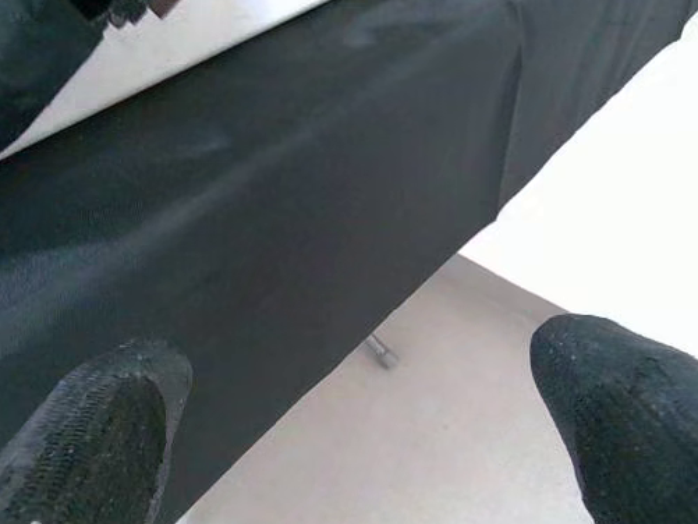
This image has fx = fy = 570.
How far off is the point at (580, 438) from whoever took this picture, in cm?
It's roughly 8.4 cm from the lens.

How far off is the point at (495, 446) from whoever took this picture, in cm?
It's roughly 84.9 cm from the lens.

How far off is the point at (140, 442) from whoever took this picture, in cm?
It's roughly 7.5 cm from the lens.

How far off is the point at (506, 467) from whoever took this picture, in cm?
It's roughly 83.4 cm from the lens.

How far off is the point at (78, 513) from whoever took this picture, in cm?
It's roughly 6.0 cm from the lens.

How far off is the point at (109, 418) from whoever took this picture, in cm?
It's roughly 7.0 cm from the lens.

